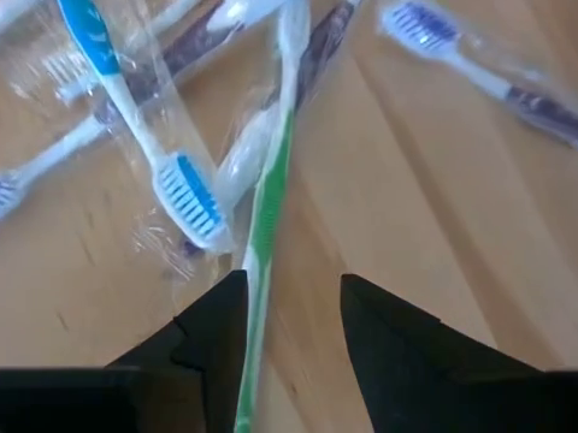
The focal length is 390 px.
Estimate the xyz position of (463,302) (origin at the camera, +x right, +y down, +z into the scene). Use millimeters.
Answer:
(71, 36, 166)

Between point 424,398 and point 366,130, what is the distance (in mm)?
118

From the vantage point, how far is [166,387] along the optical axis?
4.2cm

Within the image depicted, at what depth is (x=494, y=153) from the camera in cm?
17.5

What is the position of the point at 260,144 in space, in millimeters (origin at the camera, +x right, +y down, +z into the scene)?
(-11, -27, 149)

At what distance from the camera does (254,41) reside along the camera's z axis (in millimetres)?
155

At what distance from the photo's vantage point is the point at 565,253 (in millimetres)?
179

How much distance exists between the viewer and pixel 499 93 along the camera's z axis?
17.5cm

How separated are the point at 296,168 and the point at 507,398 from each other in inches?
4.59

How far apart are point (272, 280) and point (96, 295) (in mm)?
64

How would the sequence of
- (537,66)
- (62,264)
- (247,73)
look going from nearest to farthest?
(62,264)
(247,73)
(537,66)

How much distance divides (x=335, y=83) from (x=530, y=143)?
3.61 inches

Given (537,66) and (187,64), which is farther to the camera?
(537,66)

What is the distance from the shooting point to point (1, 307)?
0.416 feet

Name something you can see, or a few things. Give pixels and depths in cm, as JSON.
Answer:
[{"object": "green-handled toothbrush", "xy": [266, 206], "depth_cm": 14.6}, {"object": "blue-bristled toothbrush", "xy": [187, 197], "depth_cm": 13.3}]

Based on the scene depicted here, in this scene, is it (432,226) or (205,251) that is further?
(432,226)

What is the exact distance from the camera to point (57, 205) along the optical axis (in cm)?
13.4

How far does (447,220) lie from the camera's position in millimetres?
167
